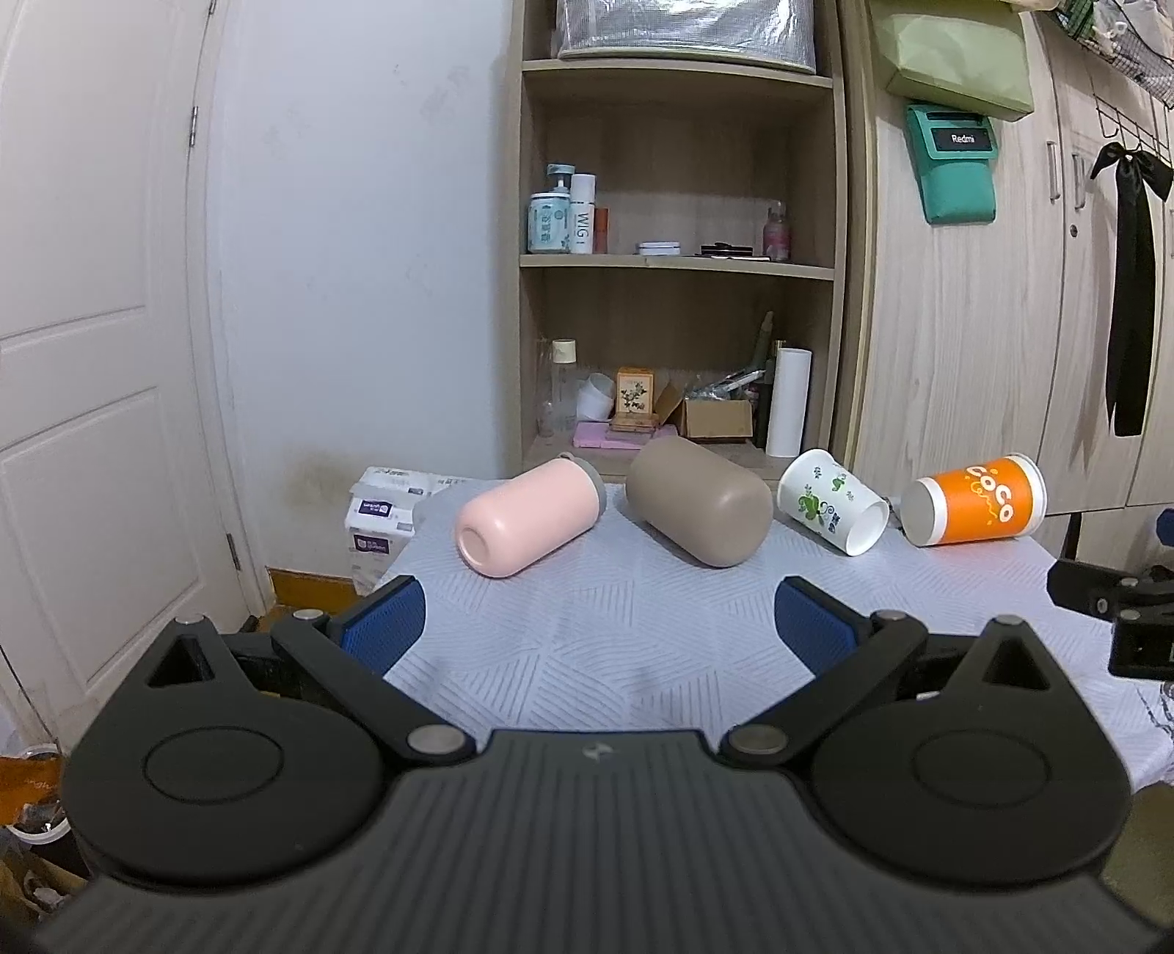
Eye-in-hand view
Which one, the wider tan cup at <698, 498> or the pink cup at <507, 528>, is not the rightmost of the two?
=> The pink cup
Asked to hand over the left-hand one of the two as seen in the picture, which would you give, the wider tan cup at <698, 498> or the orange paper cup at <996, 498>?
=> The wider tan cup
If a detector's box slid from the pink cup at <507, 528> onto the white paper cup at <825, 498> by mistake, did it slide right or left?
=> Right
